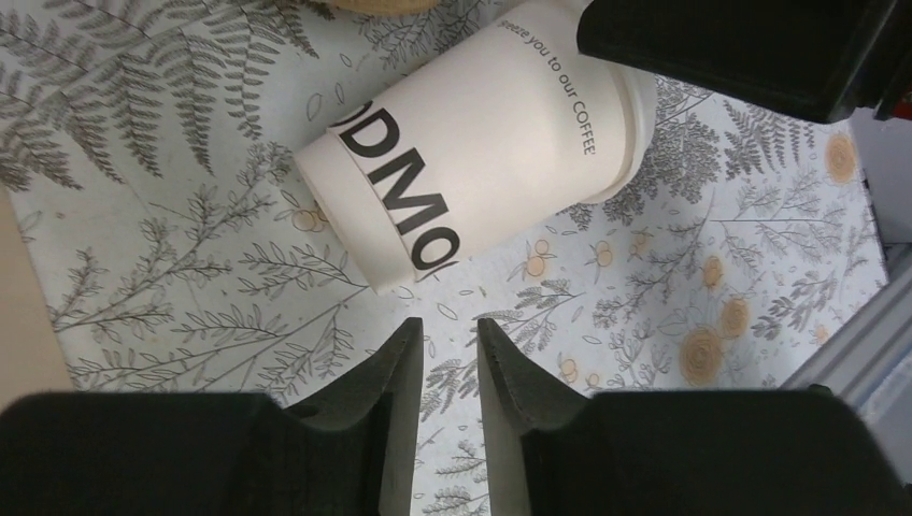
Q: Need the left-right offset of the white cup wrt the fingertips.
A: 17 millimetres right
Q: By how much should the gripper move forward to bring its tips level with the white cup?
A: Approx. 48 millimetres
